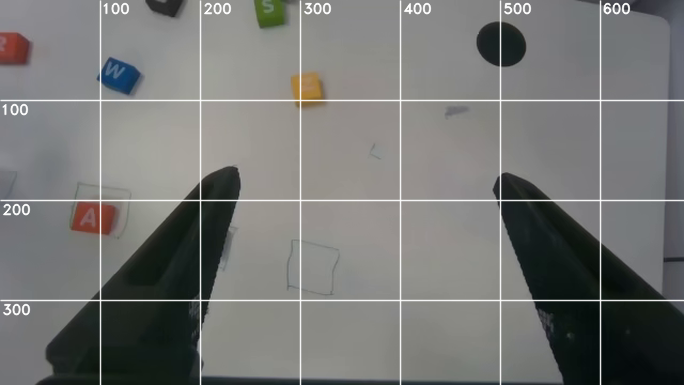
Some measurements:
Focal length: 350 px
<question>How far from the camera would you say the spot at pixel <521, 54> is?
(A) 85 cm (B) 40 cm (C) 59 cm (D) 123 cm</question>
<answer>B</answer>
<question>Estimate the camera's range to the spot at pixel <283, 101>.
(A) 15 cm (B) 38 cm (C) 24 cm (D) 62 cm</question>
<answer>B</answer>
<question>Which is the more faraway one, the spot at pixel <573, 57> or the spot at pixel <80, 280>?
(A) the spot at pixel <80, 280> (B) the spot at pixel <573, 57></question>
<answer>B</answer>
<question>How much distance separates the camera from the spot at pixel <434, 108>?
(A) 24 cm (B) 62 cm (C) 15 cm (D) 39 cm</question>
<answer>D</answer>
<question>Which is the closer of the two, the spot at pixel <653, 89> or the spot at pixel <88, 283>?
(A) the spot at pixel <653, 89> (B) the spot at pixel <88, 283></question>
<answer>B</answer>
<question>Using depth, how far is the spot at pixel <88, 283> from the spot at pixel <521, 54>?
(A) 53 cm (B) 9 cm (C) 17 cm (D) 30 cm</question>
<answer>A</answer>
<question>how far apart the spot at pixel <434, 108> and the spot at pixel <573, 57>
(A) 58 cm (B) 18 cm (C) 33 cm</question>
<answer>B</answer>
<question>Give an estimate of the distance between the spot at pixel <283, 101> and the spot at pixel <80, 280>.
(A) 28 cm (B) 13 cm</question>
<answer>A</answer>
